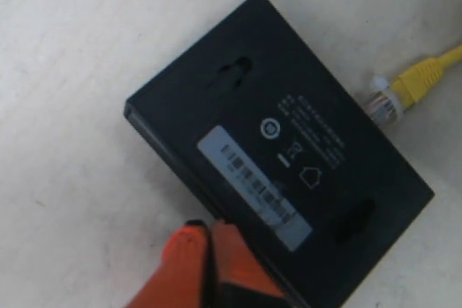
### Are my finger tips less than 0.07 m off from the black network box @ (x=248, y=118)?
Yes.

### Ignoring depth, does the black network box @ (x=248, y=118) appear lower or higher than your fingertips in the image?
Higher.

